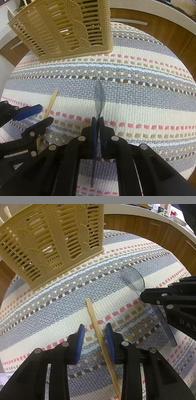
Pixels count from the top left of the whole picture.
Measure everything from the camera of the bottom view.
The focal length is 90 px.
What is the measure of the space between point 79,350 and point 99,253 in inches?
7.33

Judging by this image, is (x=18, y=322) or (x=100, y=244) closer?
(x=18, y=322)

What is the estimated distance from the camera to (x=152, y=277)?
16.2 centimetres

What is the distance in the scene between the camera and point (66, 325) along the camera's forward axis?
13.0cm

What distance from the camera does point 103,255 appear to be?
0.184 metres

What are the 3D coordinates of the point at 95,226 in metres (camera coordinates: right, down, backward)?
(-0.004, -0.132, -0.124)

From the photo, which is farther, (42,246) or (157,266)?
(157,266)

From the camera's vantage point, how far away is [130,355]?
6.3 cm

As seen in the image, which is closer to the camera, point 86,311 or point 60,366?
point 60,366

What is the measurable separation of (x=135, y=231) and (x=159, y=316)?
49.9cm

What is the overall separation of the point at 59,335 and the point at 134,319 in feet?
0.379

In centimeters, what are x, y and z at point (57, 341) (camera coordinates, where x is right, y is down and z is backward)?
(-6.0, 5.8, -12.0)

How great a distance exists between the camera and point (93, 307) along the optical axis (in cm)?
14.0

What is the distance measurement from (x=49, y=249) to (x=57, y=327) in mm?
121

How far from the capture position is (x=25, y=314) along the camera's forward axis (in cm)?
13.5

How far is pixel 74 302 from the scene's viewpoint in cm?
14.3

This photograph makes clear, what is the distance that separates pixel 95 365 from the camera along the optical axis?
0.107 metres
